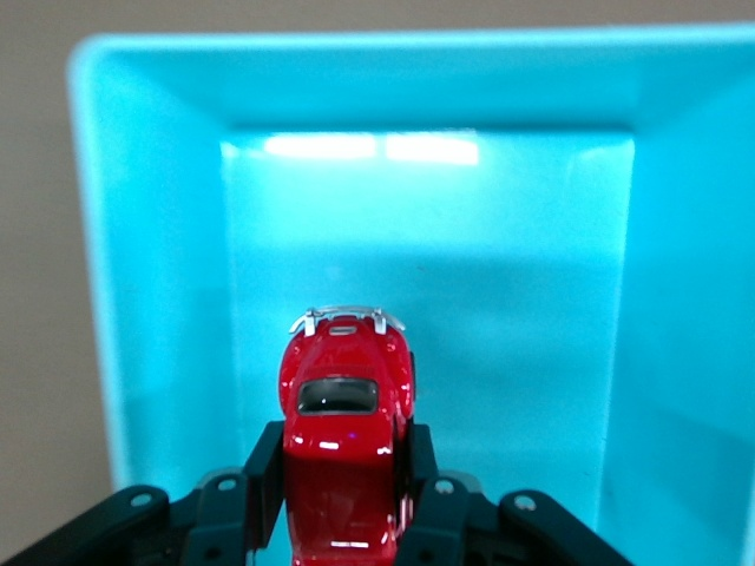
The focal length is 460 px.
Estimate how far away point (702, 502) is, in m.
0.183
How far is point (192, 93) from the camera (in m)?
0.183
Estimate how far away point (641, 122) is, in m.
0.210
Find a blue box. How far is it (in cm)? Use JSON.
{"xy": [155, 271], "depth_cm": 19.2}
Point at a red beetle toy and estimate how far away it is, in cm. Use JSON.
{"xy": [343, 442], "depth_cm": 12.8}
